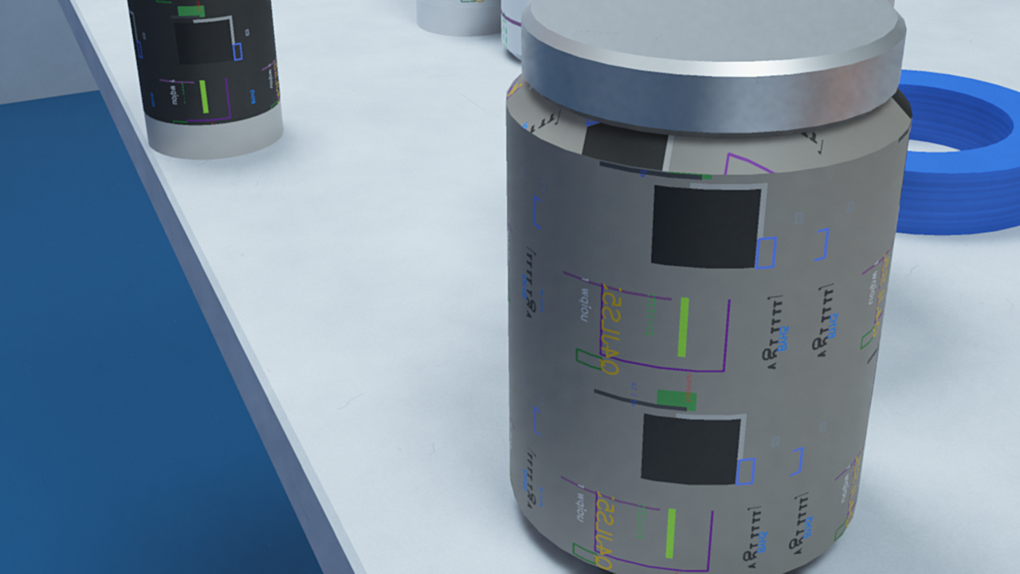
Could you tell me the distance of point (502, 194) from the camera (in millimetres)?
496

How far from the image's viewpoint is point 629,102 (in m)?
0.243

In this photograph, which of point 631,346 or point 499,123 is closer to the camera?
point 631,346

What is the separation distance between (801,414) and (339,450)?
5.17 inches

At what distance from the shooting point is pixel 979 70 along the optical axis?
24.49 inches

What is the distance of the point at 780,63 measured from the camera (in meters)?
0.237

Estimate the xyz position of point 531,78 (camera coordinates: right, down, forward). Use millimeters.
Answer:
(4, -43, 264)

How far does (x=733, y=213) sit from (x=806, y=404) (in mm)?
50

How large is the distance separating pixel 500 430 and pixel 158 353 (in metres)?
1.946

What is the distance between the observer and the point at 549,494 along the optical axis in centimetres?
29.6

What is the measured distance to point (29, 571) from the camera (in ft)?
5.592

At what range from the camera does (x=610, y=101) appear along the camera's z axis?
9.67 inches

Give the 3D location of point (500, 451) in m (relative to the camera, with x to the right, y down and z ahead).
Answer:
(-0.003, 0.044, 0.344)

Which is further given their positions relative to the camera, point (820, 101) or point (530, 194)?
point (530, 194)

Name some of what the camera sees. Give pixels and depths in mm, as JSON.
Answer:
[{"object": "jar", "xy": [699, 273], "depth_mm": 251}]

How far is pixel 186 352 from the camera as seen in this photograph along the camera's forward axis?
220.4 cm

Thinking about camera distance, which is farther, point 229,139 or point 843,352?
point 229,139

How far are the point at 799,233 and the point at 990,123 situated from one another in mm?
302
